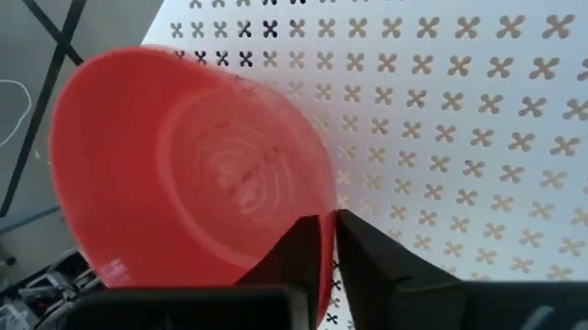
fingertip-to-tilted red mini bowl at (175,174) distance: 8 cm
